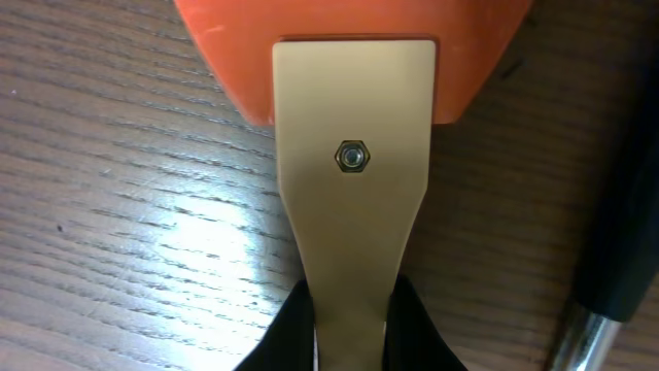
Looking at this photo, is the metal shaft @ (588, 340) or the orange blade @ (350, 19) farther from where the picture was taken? the metal shaft
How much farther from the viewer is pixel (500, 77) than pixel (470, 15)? roughly 0.8 inches
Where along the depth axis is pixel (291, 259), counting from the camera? roughly 3.8 inches
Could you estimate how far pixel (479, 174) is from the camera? roughly 3.6 inches
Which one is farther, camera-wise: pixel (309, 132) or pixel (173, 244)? pixel (173, 244)
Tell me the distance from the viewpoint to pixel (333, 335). roughly 3.3 inches
